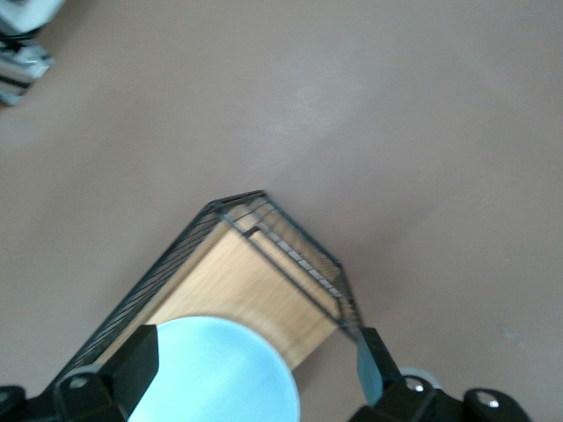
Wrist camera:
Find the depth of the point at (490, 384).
approx. 48.4 centimetres

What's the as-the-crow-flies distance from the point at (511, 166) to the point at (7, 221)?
approx. 73.3 centimetres

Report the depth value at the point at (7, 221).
approx. 51.5 centimetres

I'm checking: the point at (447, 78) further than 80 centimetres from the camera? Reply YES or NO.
NO

